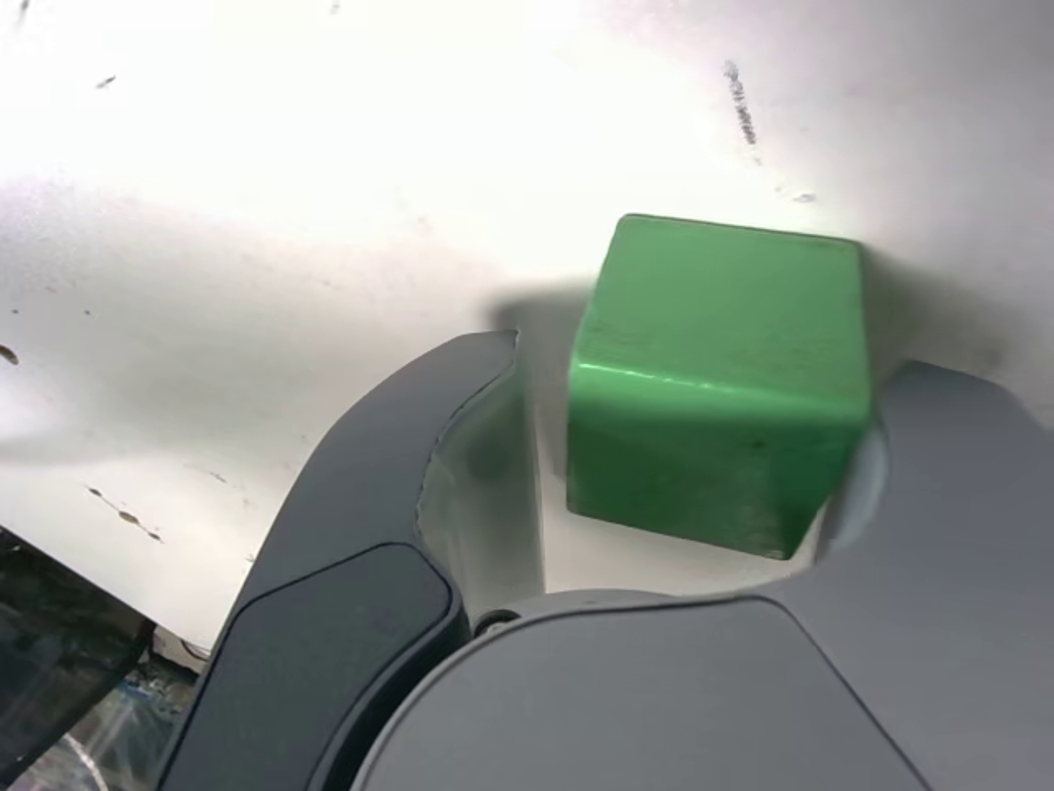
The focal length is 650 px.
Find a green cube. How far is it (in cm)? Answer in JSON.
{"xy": [718, 391], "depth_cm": 8.8}
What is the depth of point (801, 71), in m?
0.091
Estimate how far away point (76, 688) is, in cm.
123.0
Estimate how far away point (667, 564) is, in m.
0.198
